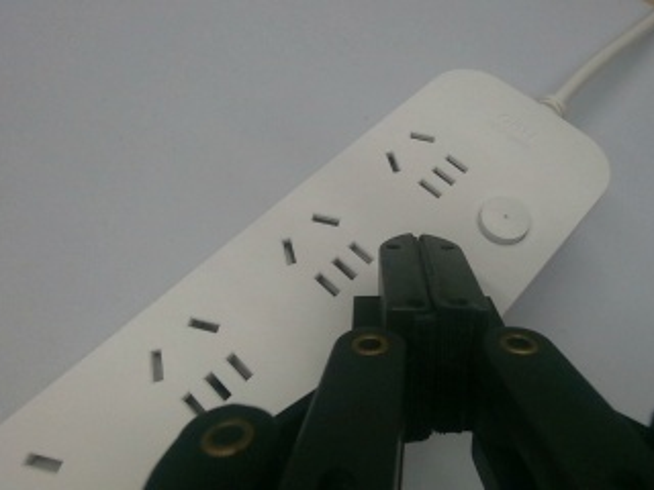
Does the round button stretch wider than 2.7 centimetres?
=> No
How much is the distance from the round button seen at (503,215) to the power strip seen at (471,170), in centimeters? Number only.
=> 1.8
